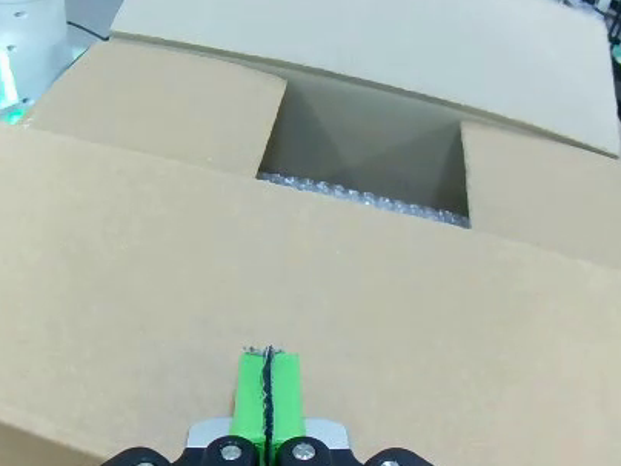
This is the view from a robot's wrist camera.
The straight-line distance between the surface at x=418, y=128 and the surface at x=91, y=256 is 22 cm.
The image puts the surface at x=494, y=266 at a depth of 22 cm.
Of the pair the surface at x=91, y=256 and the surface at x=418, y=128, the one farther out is the surface at x=418, y=128.
